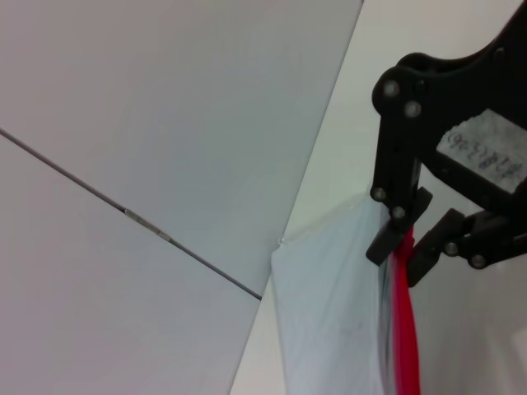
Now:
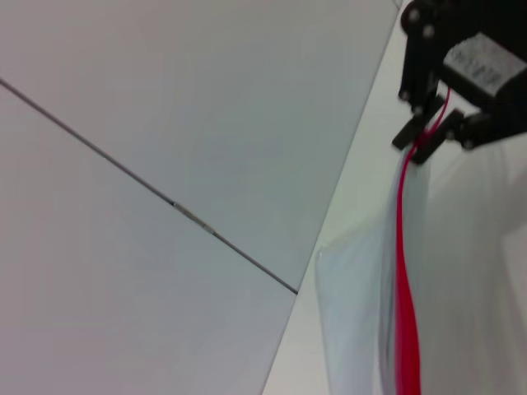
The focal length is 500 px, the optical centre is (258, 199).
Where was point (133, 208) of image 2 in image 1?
[77, 216]
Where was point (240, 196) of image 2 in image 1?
[197, 199]
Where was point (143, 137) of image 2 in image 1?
[87, 138]
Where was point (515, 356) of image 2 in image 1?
[481, 364]
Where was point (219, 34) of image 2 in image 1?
[170, 27]
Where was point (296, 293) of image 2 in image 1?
[260, 298]
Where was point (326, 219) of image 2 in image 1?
[289, 220]
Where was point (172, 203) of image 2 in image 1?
[122, 210]
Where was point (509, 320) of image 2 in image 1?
[474, 326]
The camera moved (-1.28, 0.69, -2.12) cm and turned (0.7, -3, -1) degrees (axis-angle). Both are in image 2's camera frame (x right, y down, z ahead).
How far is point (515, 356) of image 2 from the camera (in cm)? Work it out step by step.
Same point in image 1: (481, 364)
Lens distortion: small
Without the rotation = (481, 364) rotated by (-0.7, 3, 1) degrees = (511, 379)
Shift in y = 379 - 356 = 23 px
Pixels from centre = 379 - 199 = 180 px
Depth = (focal length · move down - pixels from centre · move ahead) / shift = (500 · 0.69 - 180 · (-2.12)) / 23 = (345 - (-381.6)) / 23 = 726.6 / 23 = 31.6 cm
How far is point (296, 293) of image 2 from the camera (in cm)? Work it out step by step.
Same point in image 1: (260, 298)
Lens distortion: small
Without the rotation = (260, 298) rotated by (-0.7, 3, 1) degrees = (284, 305)
Shift in x = 284 - 296 = -12 px
Pixels from centre = 284 - 258 = 26 px
Depth = (focal length · move right - pixels from centre · move ahead) / shift = (500 · (-1.28) - 26 · (-2.12)) / (-12) = (-640 - (-55.12)) / (-12) = -584.88 / (-12) = 48.7 cm
